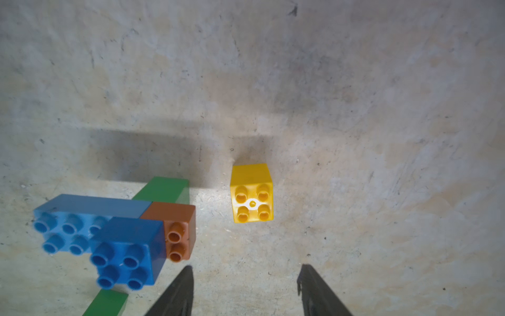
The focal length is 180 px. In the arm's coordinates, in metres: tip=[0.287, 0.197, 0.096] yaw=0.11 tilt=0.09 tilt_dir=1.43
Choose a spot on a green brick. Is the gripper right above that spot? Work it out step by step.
Green brick: pixel (169, 190)
Going straight down, the gripper lands at: (249, 215)
Offset right in the image ≈ -0.068 m
Offset up in the image ≈ 0.011 m
Image right, in the arm's axes = (cos(yaw), sin(yaw)) = (cos(0.11), sin(0.11)) = (0.994, 0.110)
Image up, in the arm's axes = (-sin(yaw), cos(yaw)) = (-0.110, 0.994)
Move = offset right × image right + offset up × image up = -0.068 × (0.994, 0.110) + 0.011 × (-0.110, 0.994) = (-0.069, 0.003) m
Goal = tip + move = (0.287, 0.197) + (-0.069, 0.003) = (0.218, 0.200) m
Length of the move = √((-0.069)² + 0.003²) = 0.069 m
Lined up (within 0.02 m)? 0.069 ≥ 0.02, so no
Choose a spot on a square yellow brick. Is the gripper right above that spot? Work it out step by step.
Square yellow brick: pixel (251, 187)
Going straight down, the gripper lands at: (249, 215)
Offset right in the image ≈ 0.001 m
Offset up in the image ≈ 0.022 m
Image right, in the arm's axes = (cos(yaw), sin(yaw)) = (cos(0.11), sin(0.11)) = (0.994, 0.110)
Image up, in the arm's axes = (-sin(yaw), cos(yaw)) = (-0.110, 0.994)
Move = offset right × image right + offset up × image up = 0.001 × (0.994, 0.110) + 0.022 × (-0.110, 0.994) = (-0.001, 0.022) m
Goal = tip + move = (0.287, 0.197) + (-0.001, 0.022) = (0.286, 0.219) m
Length of the move = √((-0.001)² + 0.022²) = 0.022 m
Lined up (within 0.02 m)? 0.022 ≥ 0.02, so no
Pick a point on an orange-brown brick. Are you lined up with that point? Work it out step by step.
Orange-brown brick: pixel (177, 215)
Going straight down, the gripper lands at: (249, 215)
Offset right in the image ≈ -0.050 m
Offset up in the image ≈ 0.009 m
Image right, in the arm's axes = (cos(yaw), sin(yaw)) = (cos(0.11), sin(0.11)) = (0.994, 0.110)
Image up, in the arm's axes = (-sin(yaw), cos(yaw)) = (-0.110, 0.994)
Move = offset right × image right + offset up × image up = -0.050 × (0.994, 0.110) + 0.009 × (-0.110, 0.994) = (-0.051, 0.003) m
Goal = tip + move = (0.287, 0.197) + (-0.051, 0.003) = (0.236, 0.200) m
Length of the move = √((-0.051)² + 0.003²) = 0.051 m
Lined up (within 0.02 m)? 0.051 ≥ 0.02, so no
